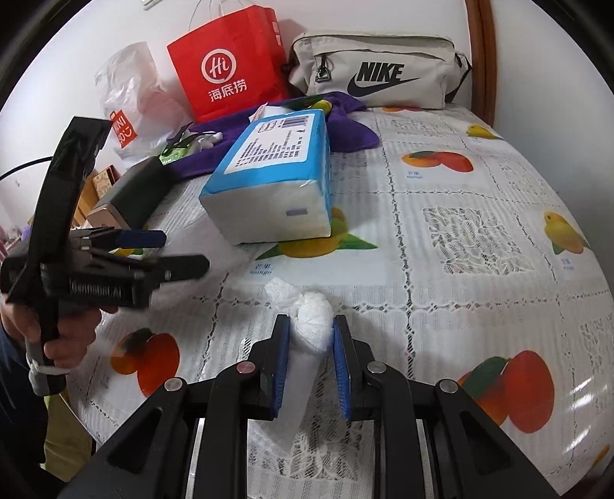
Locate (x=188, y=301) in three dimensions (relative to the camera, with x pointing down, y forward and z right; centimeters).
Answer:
(3.9, 16.5, -9.2)

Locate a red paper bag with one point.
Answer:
[228, 60]

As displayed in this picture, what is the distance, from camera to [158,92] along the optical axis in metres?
0.400

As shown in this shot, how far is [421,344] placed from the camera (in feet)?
0.365

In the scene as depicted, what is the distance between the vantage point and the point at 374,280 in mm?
145

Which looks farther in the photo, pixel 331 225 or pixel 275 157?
pixel 331 225

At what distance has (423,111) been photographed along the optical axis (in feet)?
1.189

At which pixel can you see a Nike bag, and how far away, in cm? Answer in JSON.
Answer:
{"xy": [376, 71], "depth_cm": 34.1}

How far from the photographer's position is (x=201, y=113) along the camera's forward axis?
0.469 meters

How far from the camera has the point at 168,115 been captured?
439 millimetres

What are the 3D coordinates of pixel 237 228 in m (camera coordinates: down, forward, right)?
(-0.017, 0.181, -0.055)

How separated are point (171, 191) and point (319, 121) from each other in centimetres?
24.7

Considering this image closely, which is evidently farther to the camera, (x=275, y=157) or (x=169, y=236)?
(x=169, y=236)

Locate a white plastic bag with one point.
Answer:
[128, 90]

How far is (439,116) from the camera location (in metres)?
0.341

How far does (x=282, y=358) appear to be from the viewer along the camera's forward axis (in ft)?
0.286

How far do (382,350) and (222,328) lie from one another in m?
0.101

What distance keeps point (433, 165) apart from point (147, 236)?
311 millimetres

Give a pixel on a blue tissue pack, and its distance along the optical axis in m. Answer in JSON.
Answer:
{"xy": [275, 172], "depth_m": 0.152}

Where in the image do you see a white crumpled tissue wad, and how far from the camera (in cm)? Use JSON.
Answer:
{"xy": [312, 311], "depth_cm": 11.3}

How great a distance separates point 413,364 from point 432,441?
0.059 m

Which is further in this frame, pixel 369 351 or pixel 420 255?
pixel 420 255
